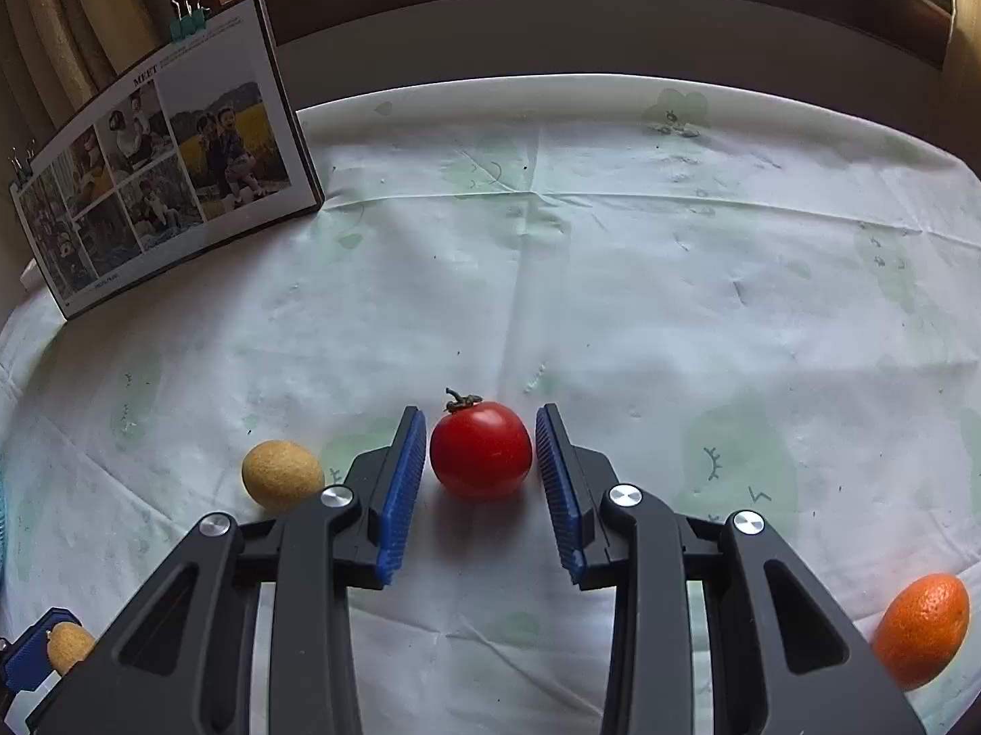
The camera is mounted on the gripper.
Compared to the tomato seen at x=480, y=450, is the longan more to the left or to the right in this photo?
left
Is the tomato seen at x=480, y=450 narrower than 1 centimetre or not?
no
